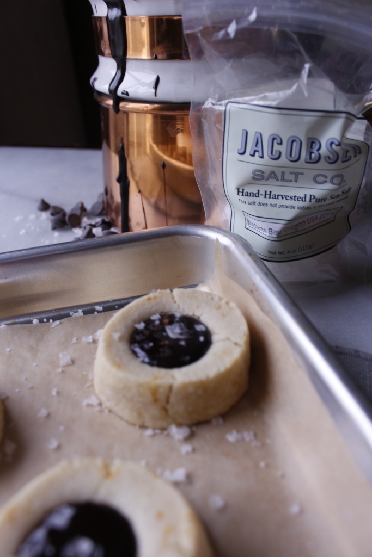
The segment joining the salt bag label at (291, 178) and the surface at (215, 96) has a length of 5.9 cm.
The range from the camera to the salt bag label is 38.8 cm.
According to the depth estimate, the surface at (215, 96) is 39.3 cm from the camera.
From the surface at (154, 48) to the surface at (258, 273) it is 14.7 cm.
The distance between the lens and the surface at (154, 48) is 41.1 cm.
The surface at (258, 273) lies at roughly 35.5 cm from the camera.
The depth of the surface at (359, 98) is 37.9 cm.
